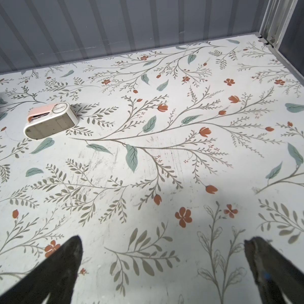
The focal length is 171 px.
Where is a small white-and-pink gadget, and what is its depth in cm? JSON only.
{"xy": [50, 121], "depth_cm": 22.8}
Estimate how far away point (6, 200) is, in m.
0.19
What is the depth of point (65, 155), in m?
0.22
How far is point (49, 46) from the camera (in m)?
0.37
